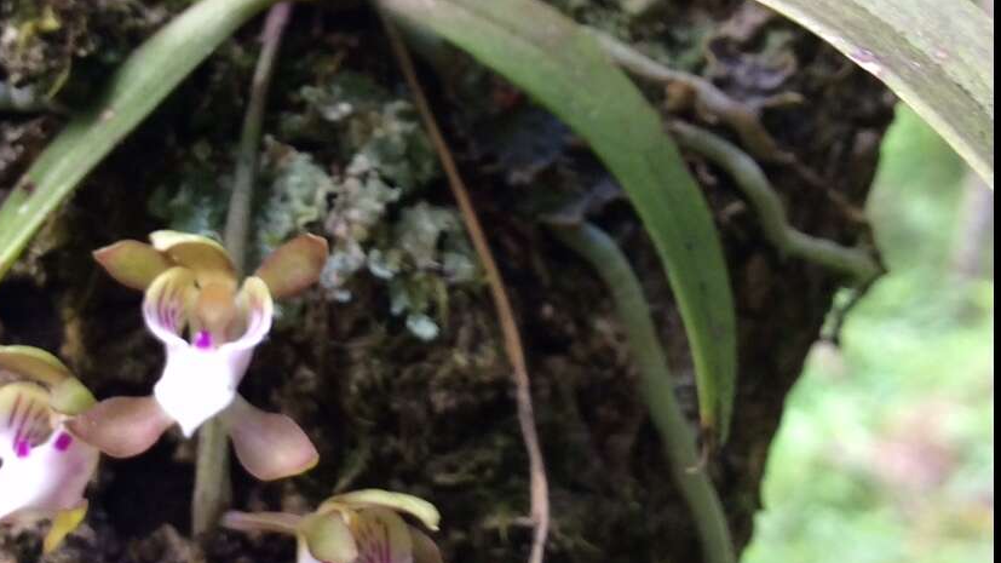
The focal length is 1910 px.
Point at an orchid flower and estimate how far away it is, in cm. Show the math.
Position in the image: (207, 346)
Edge pixels: (207, 237), (241, 465)
Span in pixels = sqrt((241 - 207)^2 + (465 - 237)^2) = 231 px
Actual span: about 1.4 cm
Distance from the camera = focal length * actual span / span in pixels = 1910 * 1.4 / 231 = 11.6 cm
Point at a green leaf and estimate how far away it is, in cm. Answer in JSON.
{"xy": [28, 222], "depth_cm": 12.5}
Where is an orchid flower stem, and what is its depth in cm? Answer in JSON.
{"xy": [544, 490], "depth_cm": 12.9}
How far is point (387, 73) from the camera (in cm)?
14.2
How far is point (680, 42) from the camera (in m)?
0.149
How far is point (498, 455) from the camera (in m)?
0.135
